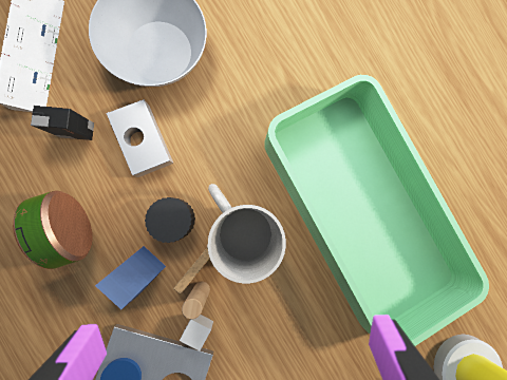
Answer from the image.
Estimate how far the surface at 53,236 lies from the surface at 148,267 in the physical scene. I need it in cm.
11.1
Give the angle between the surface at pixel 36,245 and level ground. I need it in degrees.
21
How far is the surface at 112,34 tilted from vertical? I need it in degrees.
32
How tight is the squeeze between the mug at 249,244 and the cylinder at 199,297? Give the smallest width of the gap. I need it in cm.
4.4
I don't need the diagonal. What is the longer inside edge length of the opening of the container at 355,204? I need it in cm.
30.5
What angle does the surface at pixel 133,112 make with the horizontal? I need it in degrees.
0
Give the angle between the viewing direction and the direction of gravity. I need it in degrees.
5
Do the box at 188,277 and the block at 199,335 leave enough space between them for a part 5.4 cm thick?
no
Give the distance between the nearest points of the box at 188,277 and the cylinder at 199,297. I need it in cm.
0.8
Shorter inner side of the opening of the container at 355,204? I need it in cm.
14.3
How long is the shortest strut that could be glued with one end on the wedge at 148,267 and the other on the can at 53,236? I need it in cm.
3.4
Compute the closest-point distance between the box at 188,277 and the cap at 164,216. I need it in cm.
3.0
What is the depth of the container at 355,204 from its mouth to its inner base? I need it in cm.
5.5
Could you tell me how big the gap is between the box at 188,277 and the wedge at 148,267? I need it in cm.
2.6
